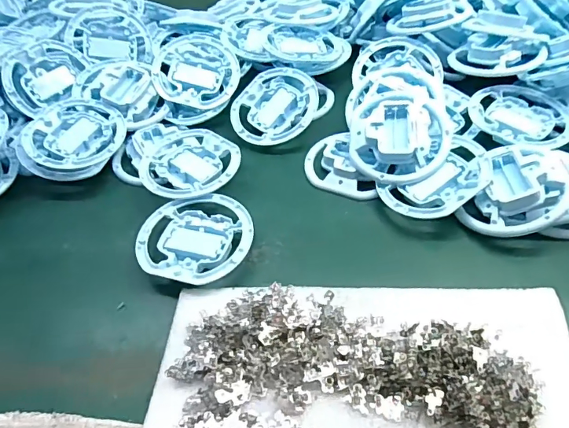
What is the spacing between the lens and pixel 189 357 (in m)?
0.33

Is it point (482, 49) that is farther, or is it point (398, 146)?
point (482, 49)

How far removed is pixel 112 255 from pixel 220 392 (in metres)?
0.19

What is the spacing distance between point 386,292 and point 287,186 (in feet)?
0.54

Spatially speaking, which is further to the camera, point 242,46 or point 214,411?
point 242,46

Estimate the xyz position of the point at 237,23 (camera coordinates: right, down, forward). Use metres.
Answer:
(-0.070, -0.284, 0.657)

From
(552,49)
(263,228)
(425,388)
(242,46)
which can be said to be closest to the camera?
(425,388)

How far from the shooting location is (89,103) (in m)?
0.53

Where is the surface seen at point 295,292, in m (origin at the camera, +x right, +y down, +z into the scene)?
(0.009, 0.065, 0.365)

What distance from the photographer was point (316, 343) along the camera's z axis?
0.33 m

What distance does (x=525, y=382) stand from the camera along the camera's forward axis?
302 millimetres

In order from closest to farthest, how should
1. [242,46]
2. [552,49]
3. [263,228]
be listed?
[263,228] < [552,49] < [242,46]

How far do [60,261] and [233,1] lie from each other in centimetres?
52.7

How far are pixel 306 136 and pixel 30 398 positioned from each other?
366 mm

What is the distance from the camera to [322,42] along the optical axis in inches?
23.69

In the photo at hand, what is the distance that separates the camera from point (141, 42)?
0.61 m

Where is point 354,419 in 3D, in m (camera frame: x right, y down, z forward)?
(0.047, 0.140, 0.301)

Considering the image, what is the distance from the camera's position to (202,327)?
1.121ft

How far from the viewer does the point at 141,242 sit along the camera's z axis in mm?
409

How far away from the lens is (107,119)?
0.52 m

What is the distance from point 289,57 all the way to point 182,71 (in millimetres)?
137

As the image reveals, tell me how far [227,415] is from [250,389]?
0.075 feet

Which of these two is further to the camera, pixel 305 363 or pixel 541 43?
pixel 541 43
